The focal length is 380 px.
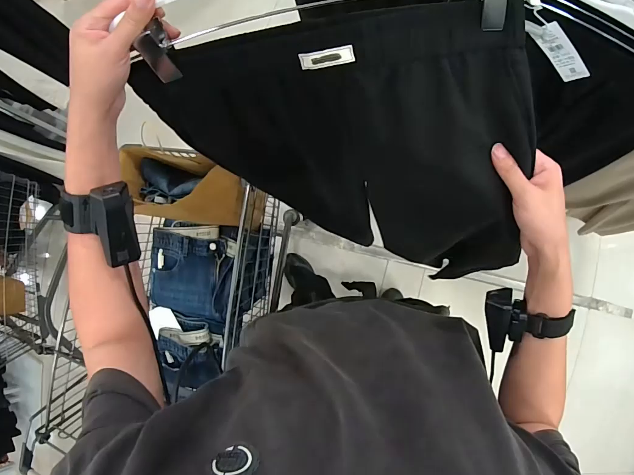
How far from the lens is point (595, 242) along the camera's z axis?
55.08 inches

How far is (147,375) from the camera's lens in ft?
1.005

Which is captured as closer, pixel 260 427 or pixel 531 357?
pixel 260 427

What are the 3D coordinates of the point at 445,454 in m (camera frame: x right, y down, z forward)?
(0.080, 0.136, 0.196)

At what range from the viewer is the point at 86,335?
29.4 cm

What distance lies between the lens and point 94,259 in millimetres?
292

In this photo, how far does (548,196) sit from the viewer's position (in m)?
0.302

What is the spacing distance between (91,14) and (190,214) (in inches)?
20.10

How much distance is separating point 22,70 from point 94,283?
150.1 cm

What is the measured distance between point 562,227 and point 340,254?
1165 millimetres

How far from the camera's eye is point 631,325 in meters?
1.376

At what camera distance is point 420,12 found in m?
0.247

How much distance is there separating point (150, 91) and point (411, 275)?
1338 millimetres

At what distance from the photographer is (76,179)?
0.269m

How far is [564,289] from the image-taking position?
313 millimetres

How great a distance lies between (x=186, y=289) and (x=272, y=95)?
691mm

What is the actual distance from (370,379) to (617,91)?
583 mm

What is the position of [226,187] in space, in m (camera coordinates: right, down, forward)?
(-0.181, -0.100, 0.730)

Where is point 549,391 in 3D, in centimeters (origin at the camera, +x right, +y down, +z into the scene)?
(25.7, 17.0, 33.0)
